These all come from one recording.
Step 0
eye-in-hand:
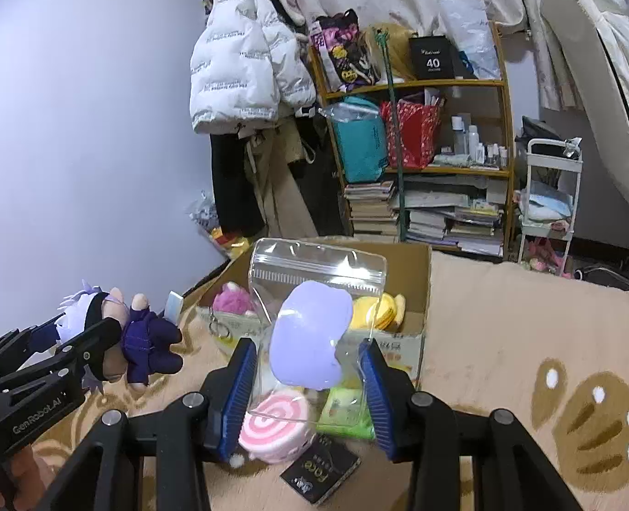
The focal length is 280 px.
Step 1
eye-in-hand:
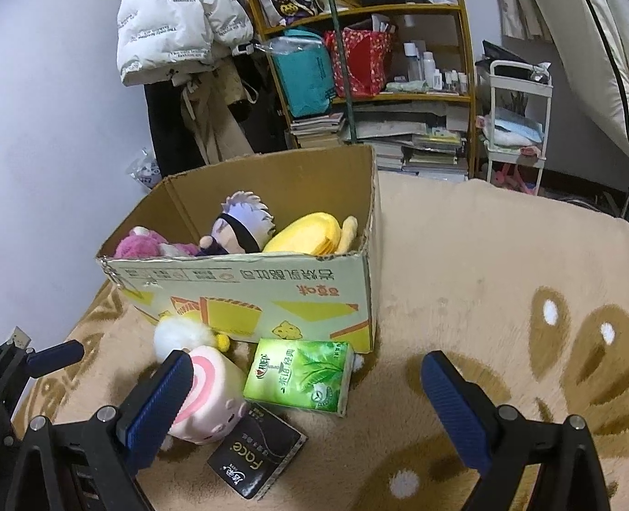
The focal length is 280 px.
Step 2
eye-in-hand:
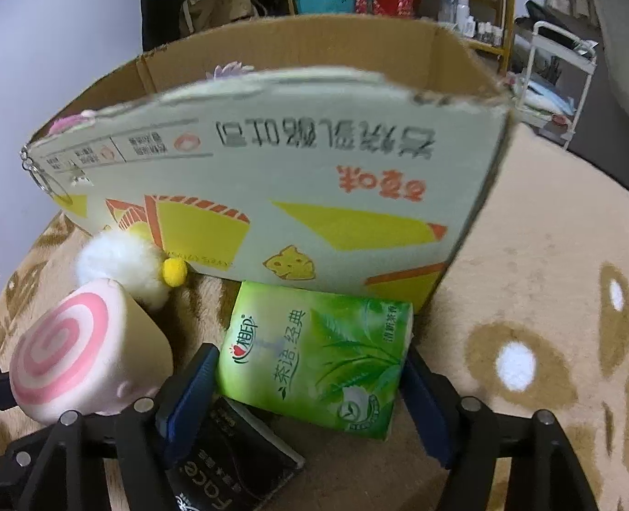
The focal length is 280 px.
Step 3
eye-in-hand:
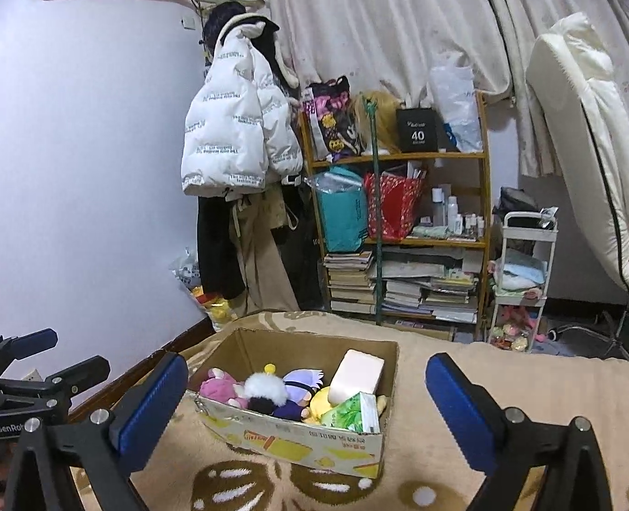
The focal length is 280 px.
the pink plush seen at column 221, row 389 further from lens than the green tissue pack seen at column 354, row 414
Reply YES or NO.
YES.

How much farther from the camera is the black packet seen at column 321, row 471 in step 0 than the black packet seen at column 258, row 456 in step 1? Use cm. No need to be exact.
5 centimeters.

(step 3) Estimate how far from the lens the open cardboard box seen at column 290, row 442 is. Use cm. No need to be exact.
26 centimeters.

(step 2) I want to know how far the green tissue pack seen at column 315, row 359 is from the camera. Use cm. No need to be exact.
10 centimeters.

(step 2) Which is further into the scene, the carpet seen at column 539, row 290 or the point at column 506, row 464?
The carpet seen at column 539, row 290.

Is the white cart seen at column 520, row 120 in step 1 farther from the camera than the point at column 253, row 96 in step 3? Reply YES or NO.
NO.

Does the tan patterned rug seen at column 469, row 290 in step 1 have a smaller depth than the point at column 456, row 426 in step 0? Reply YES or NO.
NO.

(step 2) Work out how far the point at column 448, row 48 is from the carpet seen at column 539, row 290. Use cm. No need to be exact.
15 centimeters.

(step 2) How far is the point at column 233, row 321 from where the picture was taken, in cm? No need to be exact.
11 centimeters.

